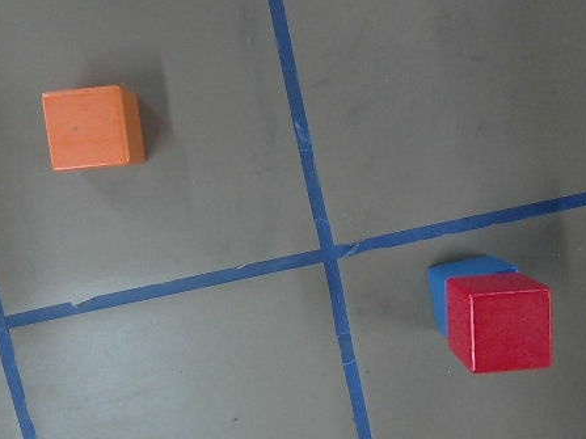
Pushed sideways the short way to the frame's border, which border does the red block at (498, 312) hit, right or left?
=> right
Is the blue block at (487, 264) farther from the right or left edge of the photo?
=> left
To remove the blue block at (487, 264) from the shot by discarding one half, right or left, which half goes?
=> right
